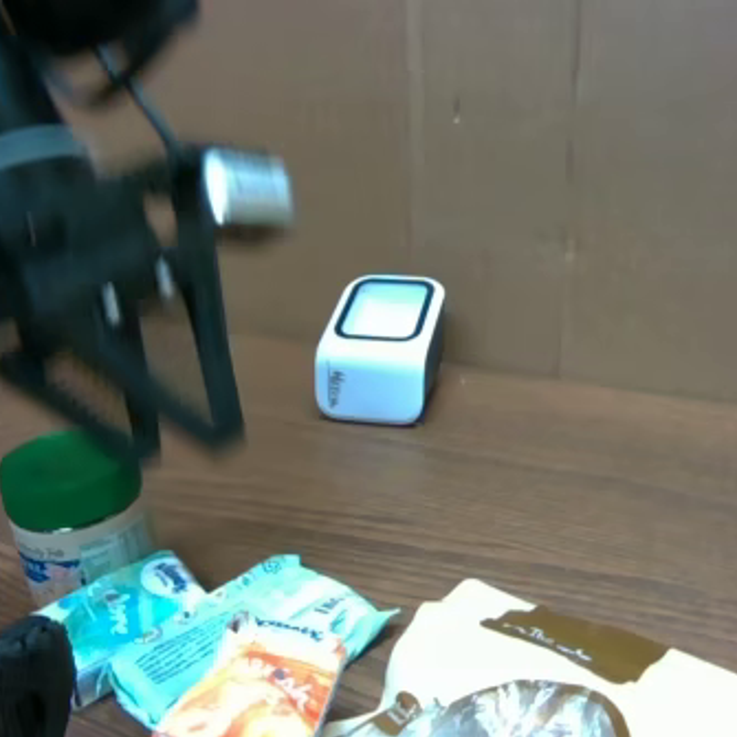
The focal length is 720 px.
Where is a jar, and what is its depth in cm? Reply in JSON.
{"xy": [69, 487], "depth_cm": 34.2}
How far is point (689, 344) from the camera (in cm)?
59.1
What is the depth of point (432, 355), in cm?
58.6
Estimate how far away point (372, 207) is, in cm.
66.8
